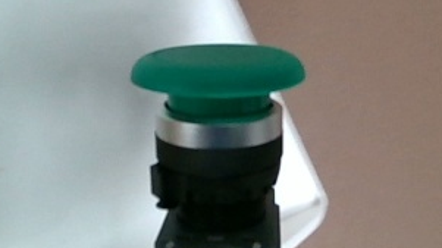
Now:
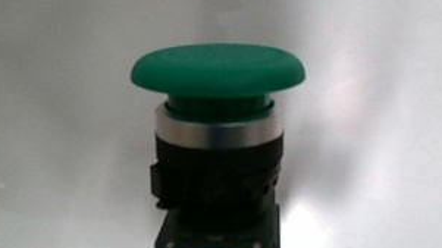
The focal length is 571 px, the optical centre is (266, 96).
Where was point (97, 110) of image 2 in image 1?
out of view
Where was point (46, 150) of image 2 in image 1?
out of view
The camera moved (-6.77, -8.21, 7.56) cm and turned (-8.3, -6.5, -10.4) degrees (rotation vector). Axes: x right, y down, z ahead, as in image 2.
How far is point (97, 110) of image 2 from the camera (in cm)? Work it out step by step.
In image 1: out of view, so can't triangulate
Depth ≈ 19.6 cm
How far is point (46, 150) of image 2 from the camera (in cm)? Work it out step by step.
In image 1: out of view, so can't triangulate
Depth ≈ 19.7 cm
